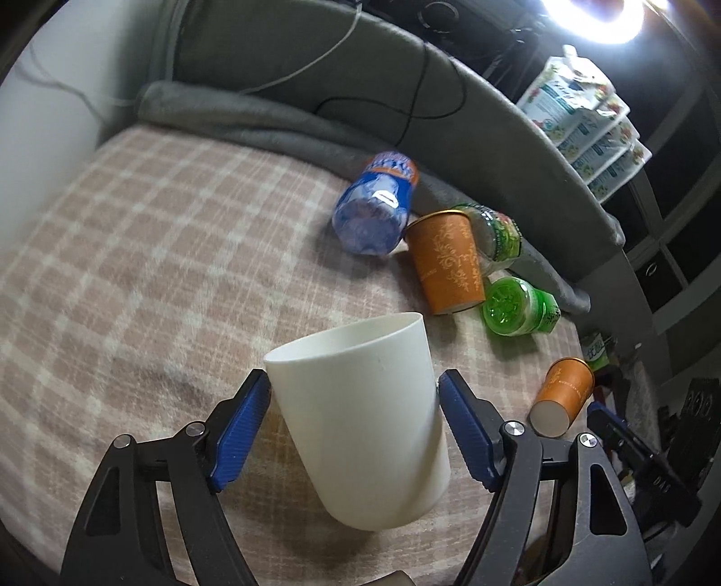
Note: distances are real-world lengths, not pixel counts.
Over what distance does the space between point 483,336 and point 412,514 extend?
23.2 centimetres

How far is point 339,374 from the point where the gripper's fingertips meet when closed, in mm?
42

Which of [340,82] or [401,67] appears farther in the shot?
[340,82]

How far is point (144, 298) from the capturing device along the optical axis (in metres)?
0.15

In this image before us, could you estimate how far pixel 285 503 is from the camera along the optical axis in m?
0.12

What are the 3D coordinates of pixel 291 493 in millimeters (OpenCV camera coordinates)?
(-37, 113, 130)

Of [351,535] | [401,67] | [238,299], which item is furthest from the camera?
[401,67]

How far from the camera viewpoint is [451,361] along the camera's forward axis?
0.24m

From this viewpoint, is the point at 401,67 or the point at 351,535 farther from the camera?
the point at 401,67

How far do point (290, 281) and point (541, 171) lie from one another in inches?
14.76

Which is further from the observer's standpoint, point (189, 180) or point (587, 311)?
point (587, 311)

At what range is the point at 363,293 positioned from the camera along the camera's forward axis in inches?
9.37

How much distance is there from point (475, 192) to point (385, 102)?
0.18 m

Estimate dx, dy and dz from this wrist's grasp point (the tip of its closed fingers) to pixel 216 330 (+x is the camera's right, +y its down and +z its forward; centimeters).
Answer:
(-8.9, -1.5, 3.2)

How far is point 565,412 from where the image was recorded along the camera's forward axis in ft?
0.68

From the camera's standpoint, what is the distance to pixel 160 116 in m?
0.21

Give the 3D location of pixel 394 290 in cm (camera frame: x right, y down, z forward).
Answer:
(3.7, -0.9, 25.8)

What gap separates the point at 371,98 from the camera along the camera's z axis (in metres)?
0.27

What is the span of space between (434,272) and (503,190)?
22.9 cm

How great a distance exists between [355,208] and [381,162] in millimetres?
88

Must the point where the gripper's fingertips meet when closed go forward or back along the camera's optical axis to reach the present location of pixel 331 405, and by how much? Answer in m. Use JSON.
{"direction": "back", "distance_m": 0.039}

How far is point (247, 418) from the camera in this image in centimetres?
9.1

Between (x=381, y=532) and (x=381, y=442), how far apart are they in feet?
0.36

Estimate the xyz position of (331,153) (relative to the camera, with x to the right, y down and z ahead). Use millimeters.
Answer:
(-28, -171, 293)

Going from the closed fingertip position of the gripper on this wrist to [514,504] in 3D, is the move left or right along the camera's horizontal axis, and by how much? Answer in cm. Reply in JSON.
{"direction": "right", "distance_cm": 3.8}

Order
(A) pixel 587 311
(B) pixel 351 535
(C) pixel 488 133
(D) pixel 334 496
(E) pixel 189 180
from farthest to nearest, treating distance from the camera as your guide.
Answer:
1. (A) pixel 587 311
2. (C) pixel 488 133
3. (E) pixel 189 180
4. (B) pixel 351 535
5. (D) pixel 334 496

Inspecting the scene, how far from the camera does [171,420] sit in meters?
0.12
